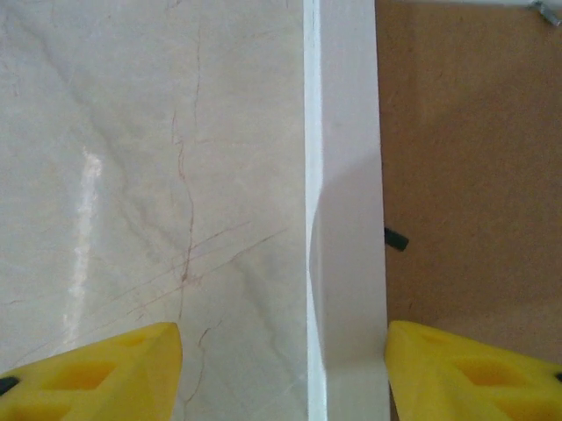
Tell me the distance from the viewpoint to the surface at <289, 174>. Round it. Depth: 12 centimeters.
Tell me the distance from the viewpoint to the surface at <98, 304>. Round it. Depth: 11 centimeters.
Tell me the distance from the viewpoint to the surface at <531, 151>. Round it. Depth: 13 centimeters.
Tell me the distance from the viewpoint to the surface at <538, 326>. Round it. Depth: 12 centimeters.
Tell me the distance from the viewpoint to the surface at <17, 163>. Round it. Depth: 11 centimeters.
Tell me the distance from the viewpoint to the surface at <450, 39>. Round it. Depth: 13 centimeters.
